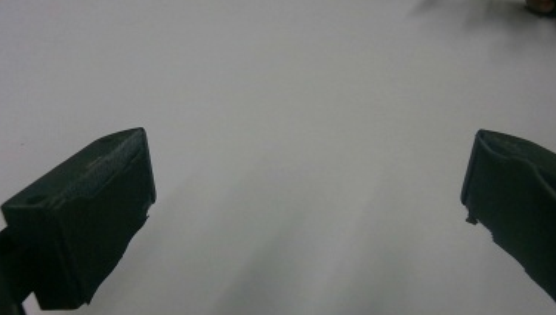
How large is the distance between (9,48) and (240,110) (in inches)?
7.78

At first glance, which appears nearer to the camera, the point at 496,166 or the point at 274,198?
the point at 496,166

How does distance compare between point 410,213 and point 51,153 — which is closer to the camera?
point 410,213

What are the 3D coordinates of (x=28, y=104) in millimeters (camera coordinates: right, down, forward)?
(-152, -33, 196)

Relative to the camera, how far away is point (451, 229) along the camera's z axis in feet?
0.461

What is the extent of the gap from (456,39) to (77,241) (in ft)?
1.080

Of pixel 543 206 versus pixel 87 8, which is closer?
pixel 543 206

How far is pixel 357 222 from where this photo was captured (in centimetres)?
14.2

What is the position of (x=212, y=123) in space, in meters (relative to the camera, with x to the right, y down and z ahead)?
(-0.038, -0.020, 0.188)

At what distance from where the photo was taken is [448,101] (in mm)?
214

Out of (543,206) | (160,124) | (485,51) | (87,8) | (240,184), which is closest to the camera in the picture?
(543,206)

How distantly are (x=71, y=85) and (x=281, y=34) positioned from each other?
0.548 ft

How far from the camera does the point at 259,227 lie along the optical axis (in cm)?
13.9

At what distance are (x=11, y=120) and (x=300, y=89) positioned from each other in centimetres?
17.4

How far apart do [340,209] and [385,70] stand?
0.142 meters

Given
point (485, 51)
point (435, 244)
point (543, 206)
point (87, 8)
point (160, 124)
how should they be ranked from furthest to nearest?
point (87, 8), point (485, 51), point (160, 124), point (435, 244), point (543, 206)

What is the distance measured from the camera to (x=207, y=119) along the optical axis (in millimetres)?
191

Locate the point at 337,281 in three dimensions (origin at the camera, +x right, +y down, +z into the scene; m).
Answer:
(0.023, 0.047, 0.122)

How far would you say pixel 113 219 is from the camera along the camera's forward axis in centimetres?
7.1

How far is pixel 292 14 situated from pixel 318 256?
0.264 metres

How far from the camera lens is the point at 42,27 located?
277mm

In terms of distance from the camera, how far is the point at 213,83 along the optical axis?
22.0cm

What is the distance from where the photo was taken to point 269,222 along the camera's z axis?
14.0 centimetres
